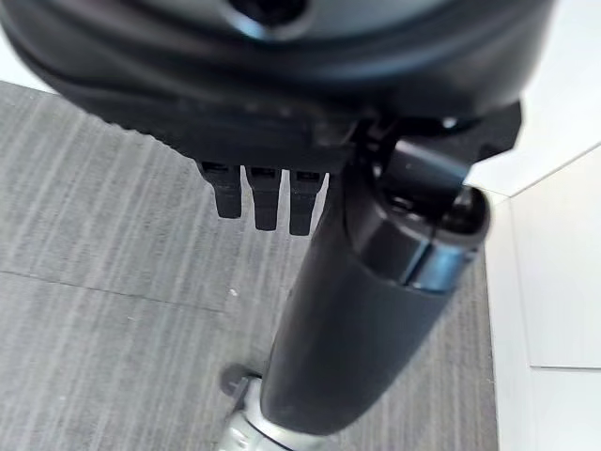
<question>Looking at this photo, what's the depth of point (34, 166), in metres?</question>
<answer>0.662 metres</answer>
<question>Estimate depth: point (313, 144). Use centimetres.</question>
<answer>6.0 centimetres</answer>
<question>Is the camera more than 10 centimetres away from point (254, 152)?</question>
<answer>no</answer>
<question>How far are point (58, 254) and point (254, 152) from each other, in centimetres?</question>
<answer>75.7 centimetres</answer>
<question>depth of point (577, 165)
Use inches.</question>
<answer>23.0 inches</answer>
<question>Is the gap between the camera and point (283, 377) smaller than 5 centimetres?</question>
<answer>no</answer>
